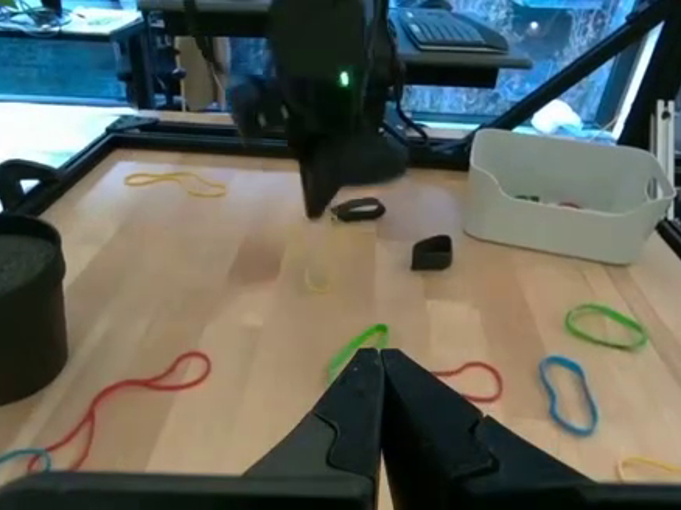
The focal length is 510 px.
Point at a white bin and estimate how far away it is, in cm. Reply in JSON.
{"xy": [608, 179], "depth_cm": 59.2}
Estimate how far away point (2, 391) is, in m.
0.341
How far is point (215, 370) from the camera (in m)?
0.384
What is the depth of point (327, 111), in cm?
35.7
